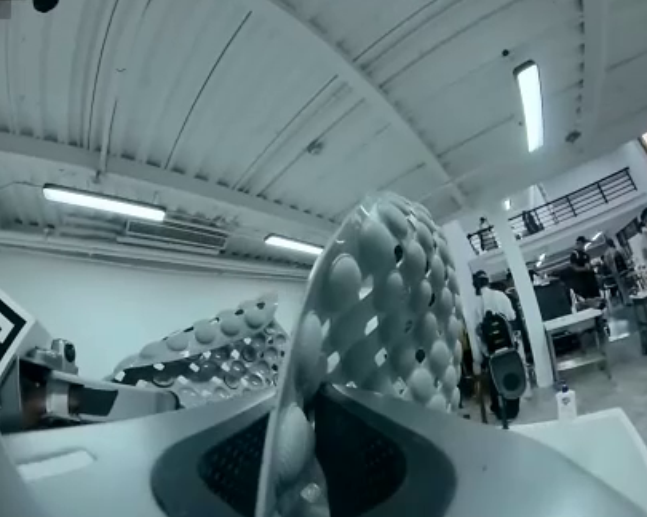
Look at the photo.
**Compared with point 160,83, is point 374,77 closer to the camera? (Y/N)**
N

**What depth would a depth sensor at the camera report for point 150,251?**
I'd estimate 2.47 m.

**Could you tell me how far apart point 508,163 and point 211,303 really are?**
Close to 4.30 m.

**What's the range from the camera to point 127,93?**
I'd estimate 1.12 m.

